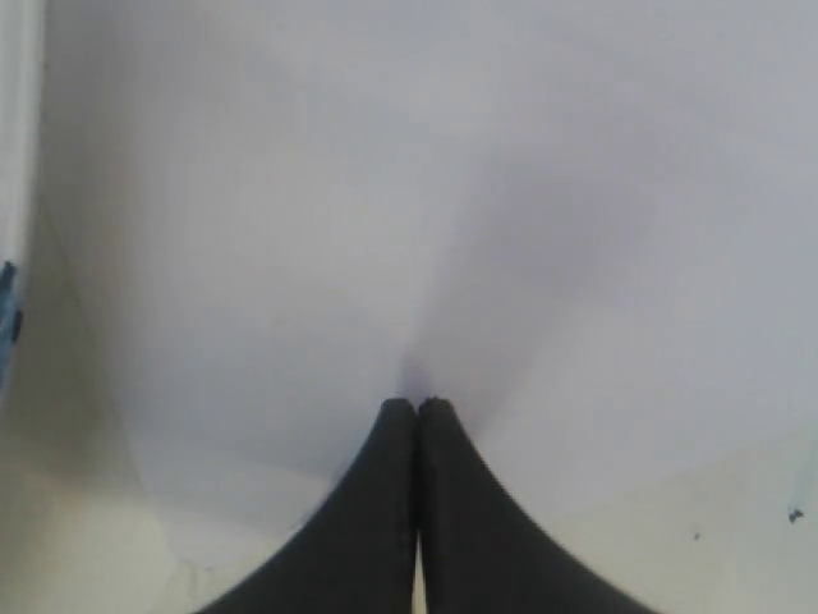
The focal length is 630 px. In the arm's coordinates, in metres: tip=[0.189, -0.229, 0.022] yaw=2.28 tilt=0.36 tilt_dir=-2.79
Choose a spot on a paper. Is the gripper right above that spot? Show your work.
Paper: pixel (534, 214)
Going straight down, the gripper lands at: (411, 439)
Offset right in the image: about 0.024 m
Offset up in the image: about 0.045 m
Image right, in the arm's axes = (cos(yaw), sin(yaw)) = (cos(2.28), sin(2.28)) = (-0.651, 0.759)
Image up, in the arm's axes = (-sin(yaw), cos(yaw)) = (-0.759, -0.651)
Move = offset right * image right + offset up * image up = 0.024 * (-0.651, 0.759) + 0.045 * (-0.759, -0.651) = (-0.050, -0.011) m
Goal = tip + move = (0.189, -0.229) + (-0.050, -0.011) = (0.139, -0.240) m
Length of the move = sqrt((-0.050)^2 + (-0.011)^2) = 0.051 m
Lined up (within 0.02 m)? 0.051 >= 0.02, so no
